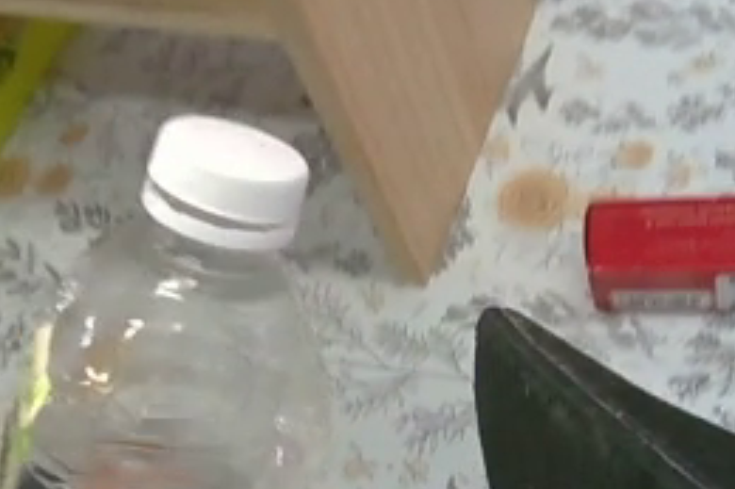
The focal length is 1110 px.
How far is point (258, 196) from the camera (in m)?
0.27
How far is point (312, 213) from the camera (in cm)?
65.6
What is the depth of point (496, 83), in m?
0.64
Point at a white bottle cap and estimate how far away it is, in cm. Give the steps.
Position in the image: (224, 182)
Endpoints: (148, 165), (301, 203)
Apparent span = sqrt((301 - 148)**2 + (203 - 165)**2) = 158 px
Actual span ~ 3.9 cm
Distance = focal length * actual span / apparent span = 1110 * 3.9 / 158 = 27.4 cm
